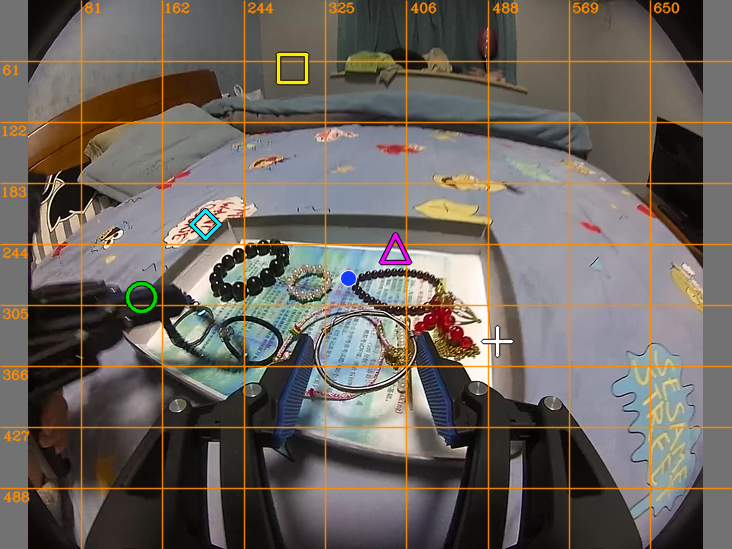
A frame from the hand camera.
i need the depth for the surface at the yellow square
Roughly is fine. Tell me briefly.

Maybe 169cm.

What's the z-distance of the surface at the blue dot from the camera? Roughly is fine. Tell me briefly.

Maybe 23cm.

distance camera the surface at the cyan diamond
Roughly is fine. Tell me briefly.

Around 35cm.

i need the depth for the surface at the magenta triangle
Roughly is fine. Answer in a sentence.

It's 25cm away.

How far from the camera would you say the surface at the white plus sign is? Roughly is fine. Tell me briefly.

15cm or so.

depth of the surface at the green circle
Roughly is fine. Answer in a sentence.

I'd estimate 11cm.

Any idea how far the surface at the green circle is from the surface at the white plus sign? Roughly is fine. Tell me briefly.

Roughly 22cm.

